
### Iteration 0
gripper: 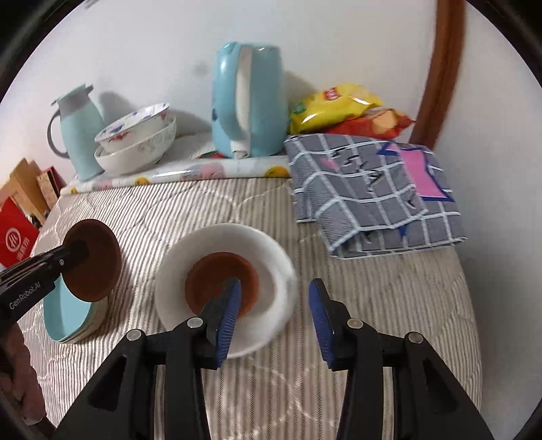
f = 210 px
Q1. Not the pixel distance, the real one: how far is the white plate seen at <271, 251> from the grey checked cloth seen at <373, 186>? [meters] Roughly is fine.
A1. 0.18 m


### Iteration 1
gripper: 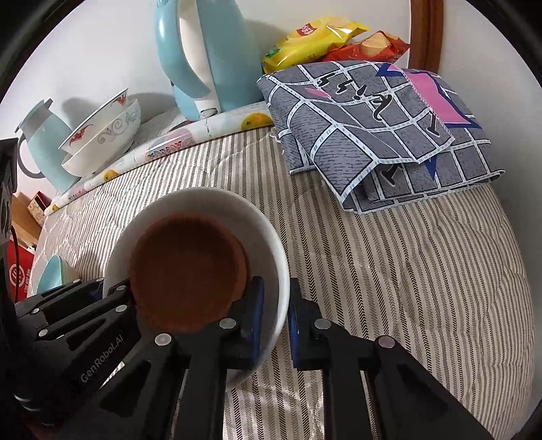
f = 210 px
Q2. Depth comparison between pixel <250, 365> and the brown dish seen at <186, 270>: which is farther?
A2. the brown dish seen at <186, 270>

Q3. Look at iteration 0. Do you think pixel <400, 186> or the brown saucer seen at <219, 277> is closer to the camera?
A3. the brown saucer seen at <219, 277>

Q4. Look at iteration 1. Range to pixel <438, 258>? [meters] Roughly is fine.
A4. 0.13 m

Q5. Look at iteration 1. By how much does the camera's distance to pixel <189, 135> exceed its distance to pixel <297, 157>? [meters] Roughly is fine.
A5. 0.05 m

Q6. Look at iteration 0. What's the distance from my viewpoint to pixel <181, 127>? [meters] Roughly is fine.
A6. 0.43 m

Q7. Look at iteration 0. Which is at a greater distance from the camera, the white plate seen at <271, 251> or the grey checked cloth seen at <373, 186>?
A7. the grey checked cloth

